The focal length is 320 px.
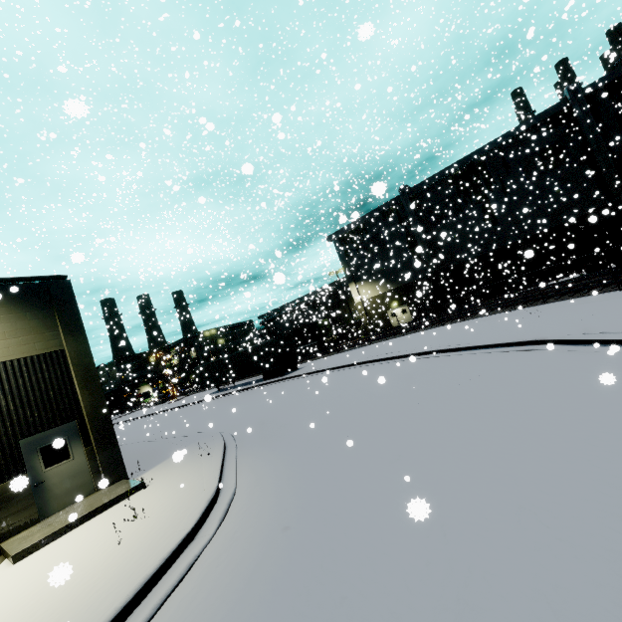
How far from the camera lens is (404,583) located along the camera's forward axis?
3704mm

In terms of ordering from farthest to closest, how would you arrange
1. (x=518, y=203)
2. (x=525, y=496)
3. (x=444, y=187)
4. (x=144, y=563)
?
(x=444, y=187) > (x=518, y=203) > (x=144, y=563) > (x=525, y=496)

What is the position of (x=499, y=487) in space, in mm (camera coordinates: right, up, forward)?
(2804, -2630, 4775)

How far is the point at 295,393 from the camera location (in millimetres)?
19391

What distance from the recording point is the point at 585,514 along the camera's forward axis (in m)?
3.79

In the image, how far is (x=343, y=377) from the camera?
62.2ft

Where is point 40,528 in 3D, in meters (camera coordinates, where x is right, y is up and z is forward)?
(-7.55, -6.08, 8.86)

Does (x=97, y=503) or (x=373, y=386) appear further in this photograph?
(x=373, y=386)

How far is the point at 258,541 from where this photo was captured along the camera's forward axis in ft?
18.2

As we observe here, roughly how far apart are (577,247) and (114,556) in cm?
4084

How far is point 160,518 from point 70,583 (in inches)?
70.1

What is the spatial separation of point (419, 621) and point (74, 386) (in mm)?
12237

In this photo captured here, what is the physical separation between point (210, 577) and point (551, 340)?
460 inches

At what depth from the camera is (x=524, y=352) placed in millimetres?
11176

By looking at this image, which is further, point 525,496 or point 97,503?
point 97,503

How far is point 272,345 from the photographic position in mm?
29918

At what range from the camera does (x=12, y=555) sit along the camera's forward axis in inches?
299

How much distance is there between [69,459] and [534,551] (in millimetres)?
12761

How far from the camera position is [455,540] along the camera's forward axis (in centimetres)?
406

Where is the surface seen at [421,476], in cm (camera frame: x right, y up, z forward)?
(200, -299, 578)

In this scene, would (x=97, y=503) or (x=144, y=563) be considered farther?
(x=97, y=503)

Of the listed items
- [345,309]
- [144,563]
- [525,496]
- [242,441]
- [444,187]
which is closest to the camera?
[525,496]

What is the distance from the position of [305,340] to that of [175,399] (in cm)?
2676
